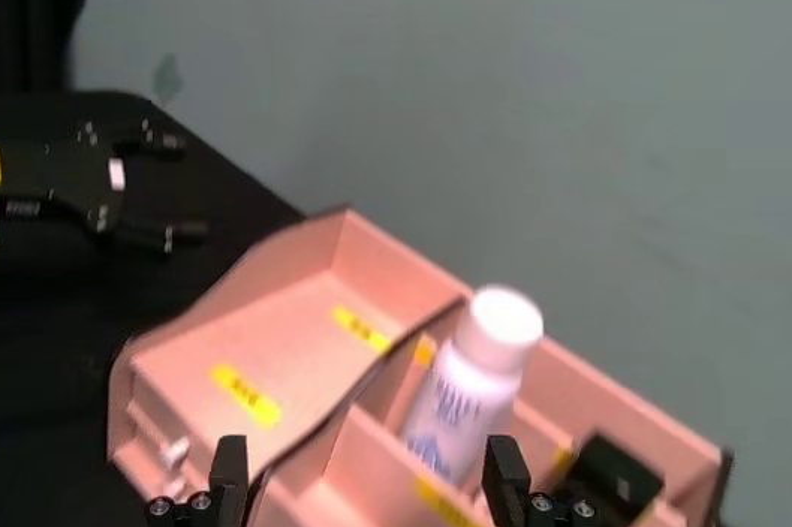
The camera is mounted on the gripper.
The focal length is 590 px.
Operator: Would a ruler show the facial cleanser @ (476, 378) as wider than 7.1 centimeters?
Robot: no
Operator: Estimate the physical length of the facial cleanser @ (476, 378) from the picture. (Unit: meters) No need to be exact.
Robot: close to 0.10 meters
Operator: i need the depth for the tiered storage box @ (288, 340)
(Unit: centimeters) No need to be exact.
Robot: Close to 38 centimeters.
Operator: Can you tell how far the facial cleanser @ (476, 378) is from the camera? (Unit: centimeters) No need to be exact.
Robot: 27 centimeters or so.
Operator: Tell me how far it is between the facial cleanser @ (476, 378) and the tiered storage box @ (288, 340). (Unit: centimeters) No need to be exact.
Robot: About 14 centimeters apart.
